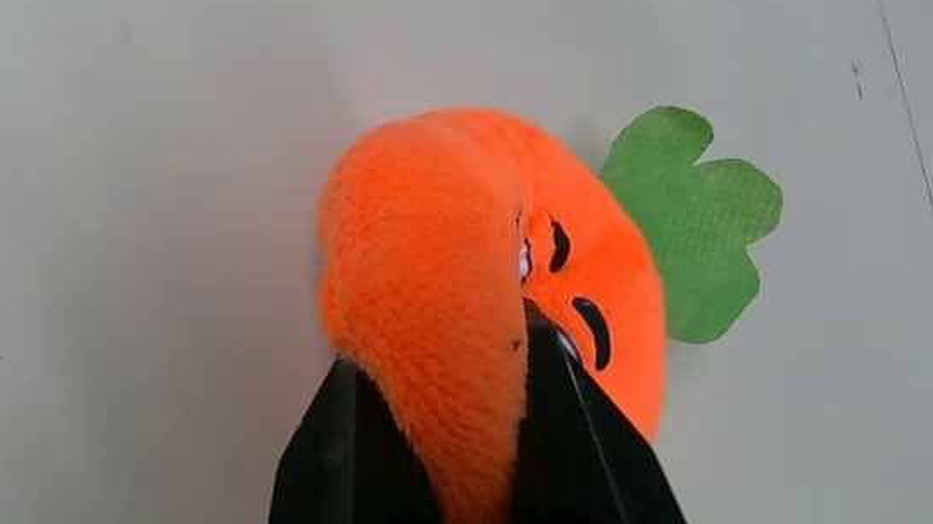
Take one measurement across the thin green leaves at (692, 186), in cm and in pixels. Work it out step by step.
True size ≈ 4.6 cm
Edges: (658, 108), (745, 307)
Size in the image = √((745 - 658)² + (307 - 108)²) = 217 px
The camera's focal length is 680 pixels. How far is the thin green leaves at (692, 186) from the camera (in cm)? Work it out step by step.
Distance = focal length × true size / size in the image = 680 × 4.6 / 217 = 14.4 cm
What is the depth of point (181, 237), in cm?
11.4
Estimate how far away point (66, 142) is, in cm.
11.2
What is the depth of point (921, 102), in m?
0.241
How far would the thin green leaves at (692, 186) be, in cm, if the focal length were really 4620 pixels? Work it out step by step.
Distance = focal length × true size / size in the image = 4620 × 4.6 / 217 = 97.9 cm
